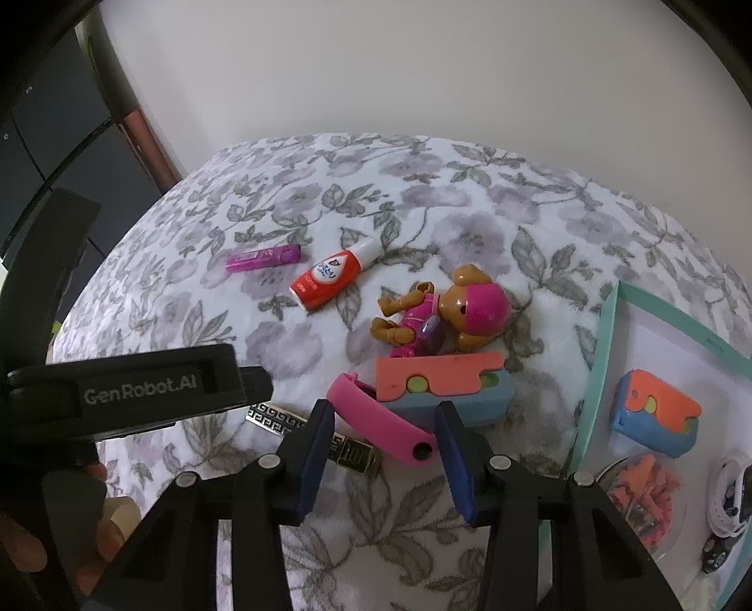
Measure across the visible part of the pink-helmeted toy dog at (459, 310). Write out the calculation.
True size ≈ 7.4 cm
Edges: (385, 341), (504, 293)
Size in pixels = √((504 - 385)² + (341 - 293)²) = 128 px
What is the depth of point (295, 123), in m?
0.458
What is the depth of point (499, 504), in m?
0.061
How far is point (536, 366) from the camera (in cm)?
15.8
